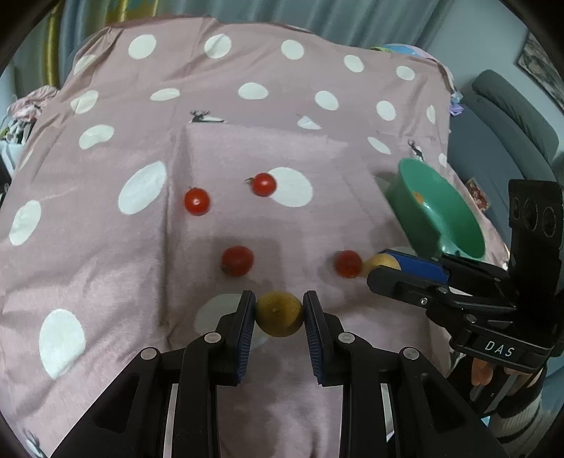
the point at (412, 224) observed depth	0.239 m
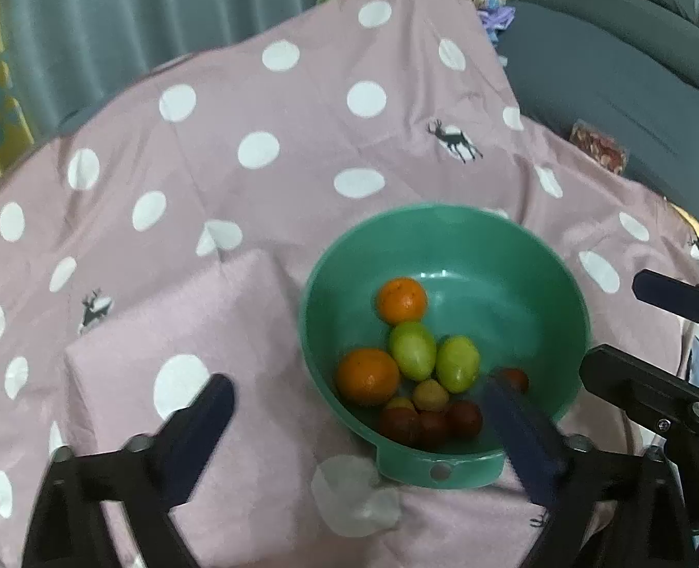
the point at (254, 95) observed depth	0.455 m
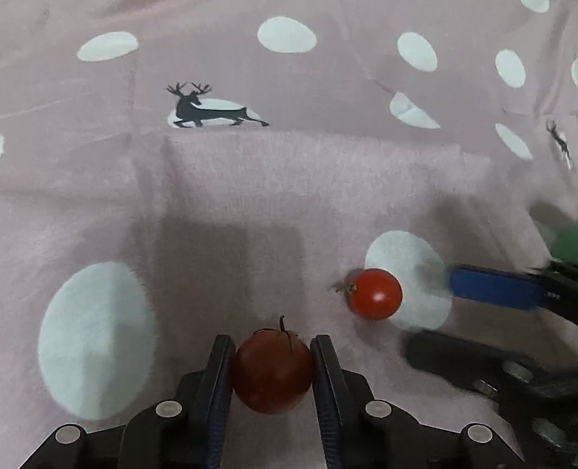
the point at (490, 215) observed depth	0.243 m
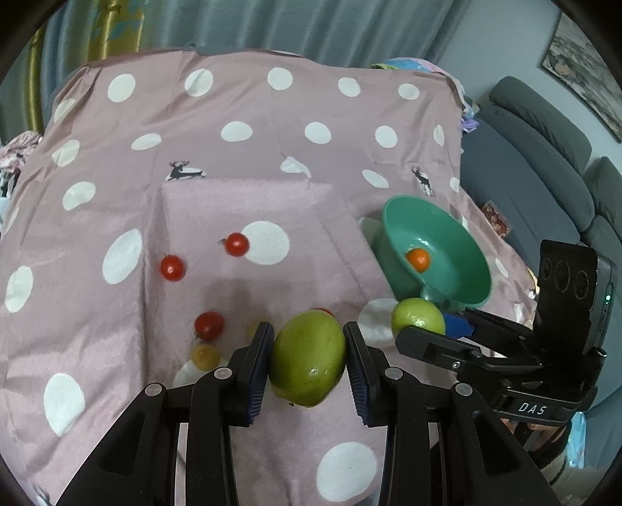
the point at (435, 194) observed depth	0.596 m
